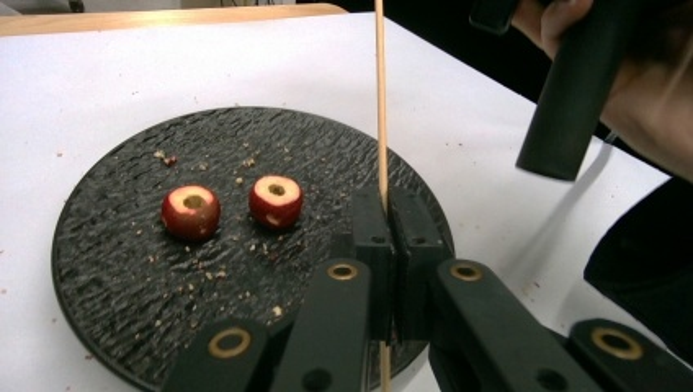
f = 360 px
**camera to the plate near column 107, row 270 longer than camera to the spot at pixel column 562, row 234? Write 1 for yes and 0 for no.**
0

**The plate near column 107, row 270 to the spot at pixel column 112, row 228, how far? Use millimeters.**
Roughly 26 mm

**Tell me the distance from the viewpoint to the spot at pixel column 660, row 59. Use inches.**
Roughly 5.7 in

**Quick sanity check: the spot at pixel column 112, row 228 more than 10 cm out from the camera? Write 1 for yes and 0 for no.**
1

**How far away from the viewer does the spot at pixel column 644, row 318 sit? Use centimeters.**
Roughly 15.8 cm

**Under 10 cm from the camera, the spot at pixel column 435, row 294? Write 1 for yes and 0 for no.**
1

